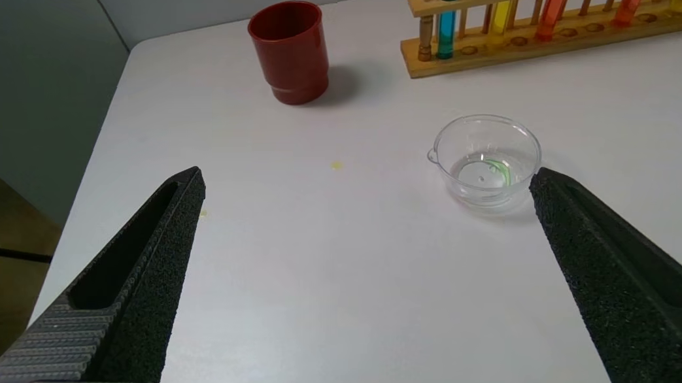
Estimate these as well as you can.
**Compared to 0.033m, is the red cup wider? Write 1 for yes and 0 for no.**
1

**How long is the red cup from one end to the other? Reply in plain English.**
The estimate for the length of the red cup is 0.115m.

